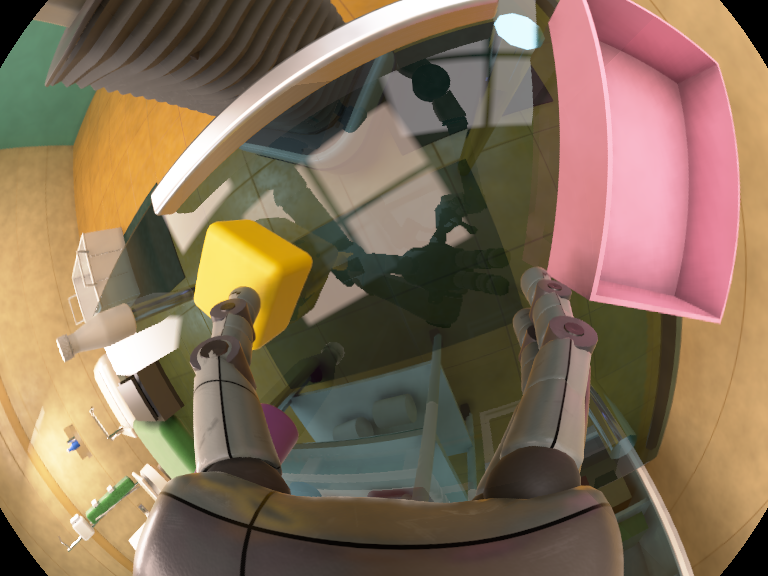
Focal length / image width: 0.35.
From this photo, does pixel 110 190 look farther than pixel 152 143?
Yes

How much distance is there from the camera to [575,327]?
6.7 centimetres

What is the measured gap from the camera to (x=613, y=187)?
125mm

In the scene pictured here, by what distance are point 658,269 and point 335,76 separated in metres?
0.280

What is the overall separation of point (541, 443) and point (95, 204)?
10.302 ft

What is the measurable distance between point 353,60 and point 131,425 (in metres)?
2.374

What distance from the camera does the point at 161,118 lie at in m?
0.973

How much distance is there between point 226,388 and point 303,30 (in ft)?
1.762

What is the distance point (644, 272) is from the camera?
0.433ft

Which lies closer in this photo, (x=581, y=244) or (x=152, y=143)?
(x=581, y=244)

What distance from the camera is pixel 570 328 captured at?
0.218 feet

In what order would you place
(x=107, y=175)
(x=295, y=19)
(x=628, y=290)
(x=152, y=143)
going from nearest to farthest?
(x=628, y=290) → (x=295, y=19) → (x=152, y=143) → (x=107, y=175)

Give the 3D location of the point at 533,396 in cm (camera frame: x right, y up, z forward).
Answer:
(3.3, -2.4, 5.0)

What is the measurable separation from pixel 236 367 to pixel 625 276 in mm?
234

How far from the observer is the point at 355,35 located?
114 mm

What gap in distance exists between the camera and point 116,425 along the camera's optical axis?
149.1 cm

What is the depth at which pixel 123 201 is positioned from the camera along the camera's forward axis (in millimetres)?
1203

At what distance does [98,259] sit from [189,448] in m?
1.824

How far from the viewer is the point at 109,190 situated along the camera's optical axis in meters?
1.236

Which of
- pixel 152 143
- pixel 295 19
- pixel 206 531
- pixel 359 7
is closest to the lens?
pixel 206 531

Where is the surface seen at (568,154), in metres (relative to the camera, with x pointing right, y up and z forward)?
(0.112, 0.081, 0.120)

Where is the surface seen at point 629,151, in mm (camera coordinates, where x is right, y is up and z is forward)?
(175, 97, 114)

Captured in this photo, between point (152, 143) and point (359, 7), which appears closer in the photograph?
point (359, 7)
